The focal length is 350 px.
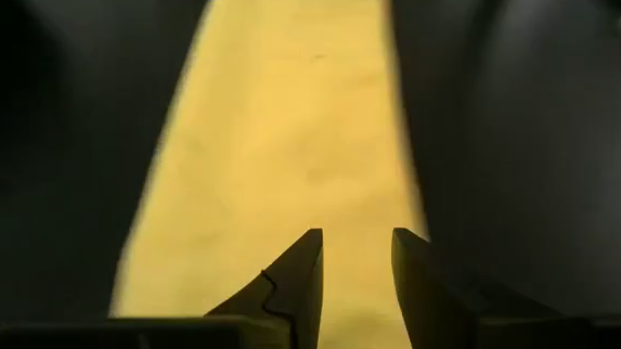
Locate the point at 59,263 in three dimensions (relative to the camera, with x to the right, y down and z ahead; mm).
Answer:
(-123, 44, 175)

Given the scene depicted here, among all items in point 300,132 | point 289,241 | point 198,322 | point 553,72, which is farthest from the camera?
point 553,72

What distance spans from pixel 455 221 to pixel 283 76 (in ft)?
0.494

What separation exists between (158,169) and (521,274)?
0.208 metres

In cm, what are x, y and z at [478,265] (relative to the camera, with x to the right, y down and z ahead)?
(8.8, 4.7, 17.7)

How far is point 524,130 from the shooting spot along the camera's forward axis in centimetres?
23.5

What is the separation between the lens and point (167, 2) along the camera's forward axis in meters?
0.310

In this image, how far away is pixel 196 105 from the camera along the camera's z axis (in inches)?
9.33

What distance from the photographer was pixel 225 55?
26.4 cm

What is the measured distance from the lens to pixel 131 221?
189 mm

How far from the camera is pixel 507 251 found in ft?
0.595

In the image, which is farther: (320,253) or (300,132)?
(300,132)

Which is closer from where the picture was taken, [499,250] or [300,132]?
[499,250]

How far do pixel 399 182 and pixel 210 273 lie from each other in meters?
0.115

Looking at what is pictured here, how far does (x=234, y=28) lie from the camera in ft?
0.929

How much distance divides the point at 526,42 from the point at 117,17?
0.343 meters

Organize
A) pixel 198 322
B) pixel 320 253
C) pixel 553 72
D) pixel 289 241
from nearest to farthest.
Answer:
pixel 198 322 < pixel 320 253 < pixel 289 241 < pixel 553 72

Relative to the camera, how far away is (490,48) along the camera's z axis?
0.945 feet

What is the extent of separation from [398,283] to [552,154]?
190mm

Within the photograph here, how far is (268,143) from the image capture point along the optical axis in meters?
0.218

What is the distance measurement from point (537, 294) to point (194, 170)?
0.641 feet

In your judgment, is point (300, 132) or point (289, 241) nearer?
point (289, 241)

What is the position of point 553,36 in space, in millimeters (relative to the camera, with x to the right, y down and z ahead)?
(215, -122, 301)
